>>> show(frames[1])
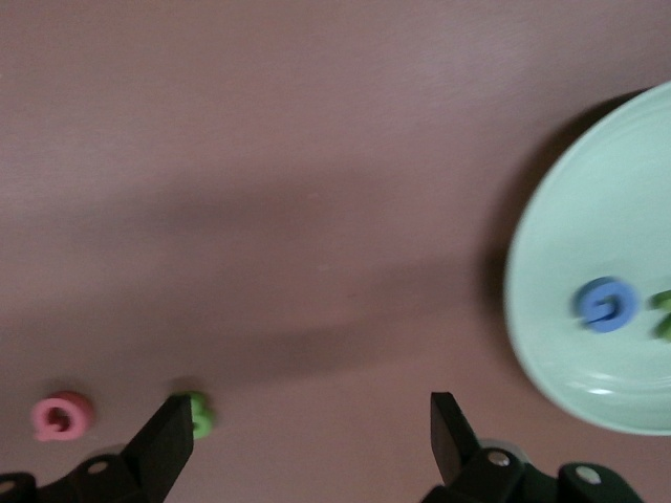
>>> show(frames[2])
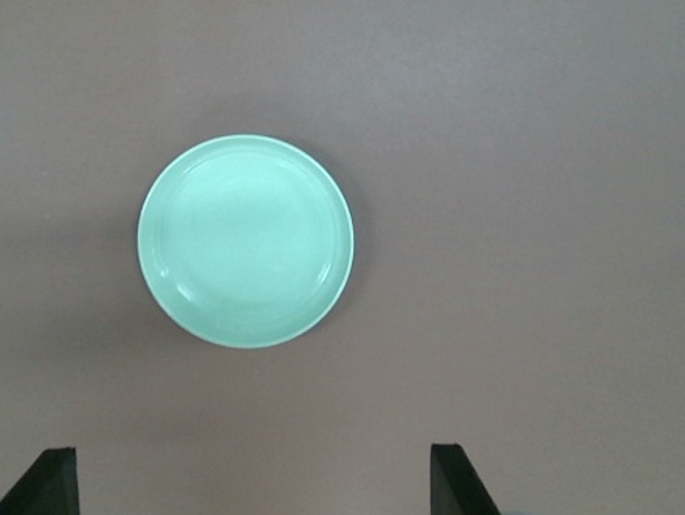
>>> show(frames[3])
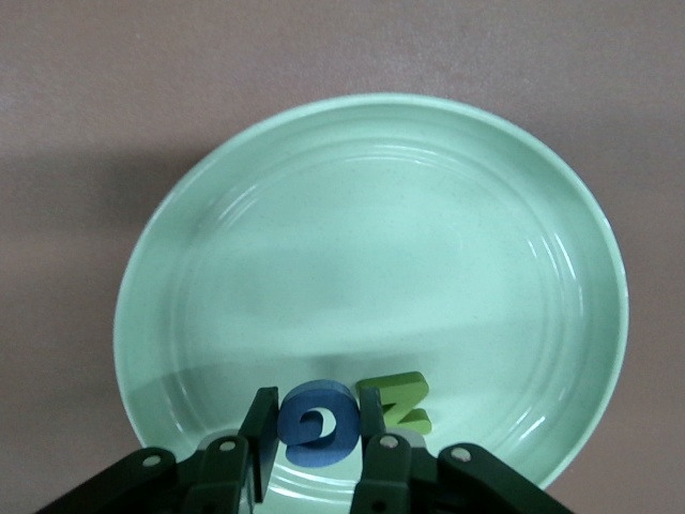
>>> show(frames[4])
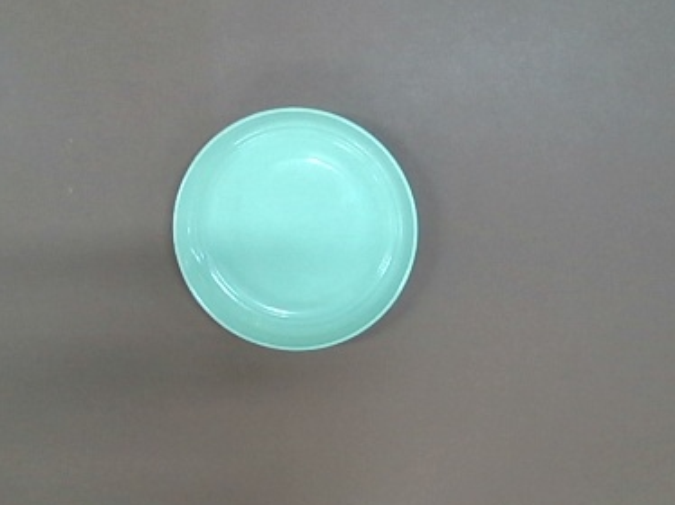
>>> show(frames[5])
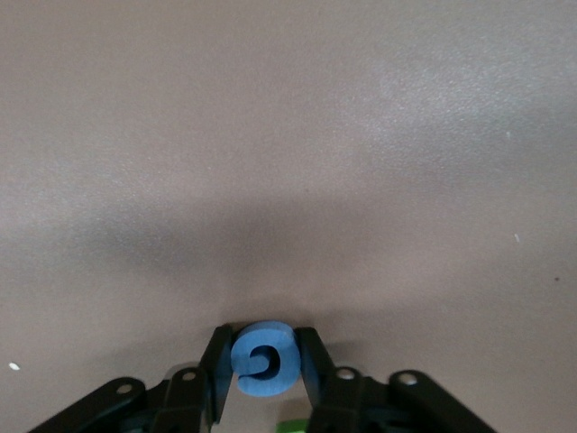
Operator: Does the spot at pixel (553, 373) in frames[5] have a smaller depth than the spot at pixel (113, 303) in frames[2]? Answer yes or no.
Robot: yes
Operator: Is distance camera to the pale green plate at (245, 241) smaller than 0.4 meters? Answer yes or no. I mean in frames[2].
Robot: no
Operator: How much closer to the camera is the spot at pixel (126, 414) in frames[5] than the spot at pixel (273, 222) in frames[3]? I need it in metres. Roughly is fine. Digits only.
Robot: 0.06
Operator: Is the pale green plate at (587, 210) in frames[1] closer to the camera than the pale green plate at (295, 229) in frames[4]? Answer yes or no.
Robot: yes
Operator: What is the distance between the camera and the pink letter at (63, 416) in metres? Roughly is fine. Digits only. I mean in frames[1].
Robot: 0.27
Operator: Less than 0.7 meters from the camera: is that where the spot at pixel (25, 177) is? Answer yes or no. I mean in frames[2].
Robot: yes
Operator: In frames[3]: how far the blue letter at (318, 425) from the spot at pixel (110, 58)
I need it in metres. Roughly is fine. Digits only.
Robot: 0.15
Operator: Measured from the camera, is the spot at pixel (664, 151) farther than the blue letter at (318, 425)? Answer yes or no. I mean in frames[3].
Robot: yes
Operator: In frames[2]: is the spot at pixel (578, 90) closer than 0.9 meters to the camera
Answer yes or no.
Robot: yes
